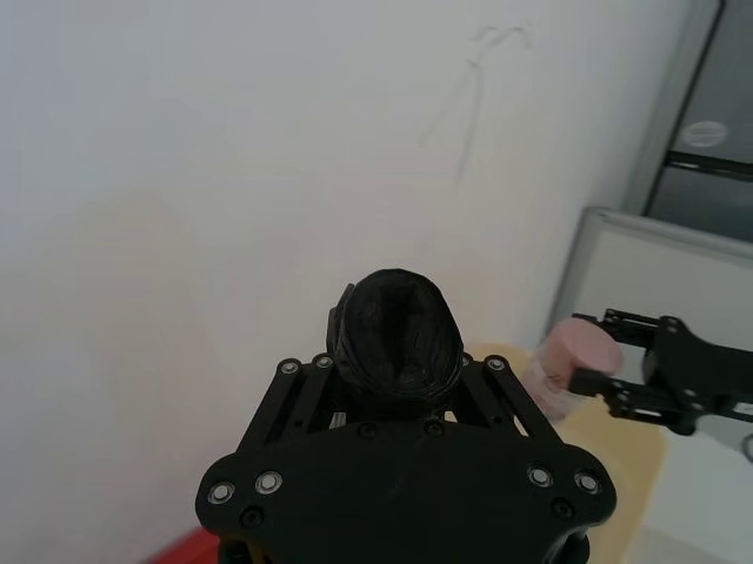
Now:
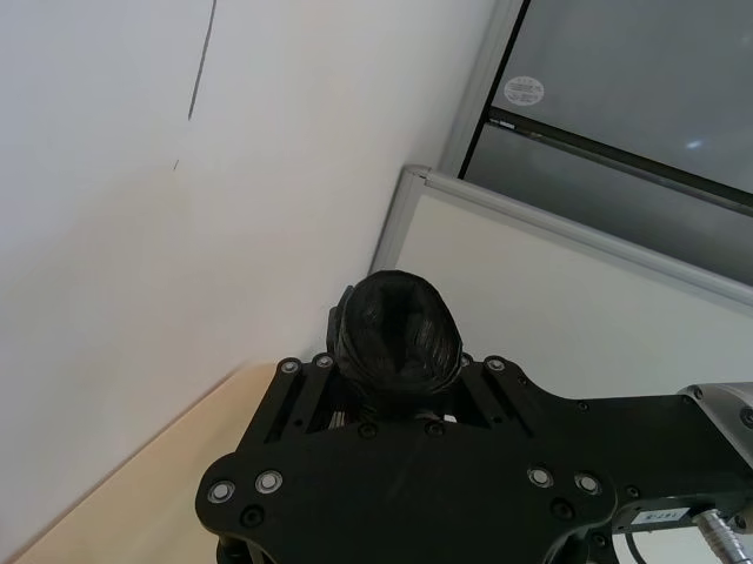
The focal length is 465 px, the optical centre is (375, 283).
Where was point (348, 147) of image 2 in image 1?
[536, 199]
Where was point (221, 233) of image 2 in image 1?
[461, 254]
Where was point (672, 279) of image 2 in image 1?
out of view
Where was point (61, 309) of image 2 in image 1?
hidden
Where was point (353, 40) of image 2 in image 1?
[538, 132]
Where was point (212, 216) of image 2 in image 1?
[458, 244]
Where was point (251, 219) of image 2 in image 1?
[476, 247]
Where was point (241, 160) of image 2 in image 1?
[474, 212]
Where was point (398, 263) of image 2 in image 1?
[581, 291]
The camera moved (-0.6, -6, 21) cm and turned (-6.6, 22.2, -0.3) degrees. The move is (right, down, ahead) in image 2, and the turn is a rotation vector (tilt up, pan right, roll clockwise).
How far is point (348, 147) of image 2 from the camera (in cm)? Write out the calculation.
Same point in image 1: (536, 199)
Lens distortion: small
With the camera's turn undone = (536, 199) rotated by (6.6, -22.2, 0.3) degrees = (352, 148)
Parallax in x = 352 - 348 = 4 px, too small to triangulate
Estimated depth: about 45.1 cm
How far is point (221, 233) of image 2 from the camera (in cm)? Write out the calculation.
Same point in image 1: (461, 254)
Lens distortion: small
With the camera's turn undone = (461, 254) rotated by (6.6, -22.2, 0.3) degrees = (279, 199)
Parallax in x = 279 - 221 = 58 px
Pixels from centre = 279 - 375 = -96 px
Depth = (focal length * move right - pixels from centre * move ahead) / parallax = (465 * (-0.6) - (-96) * 21) / 58 = (-279 - (-2016)) / 58 = 1737 / 58 = 29.9 cm
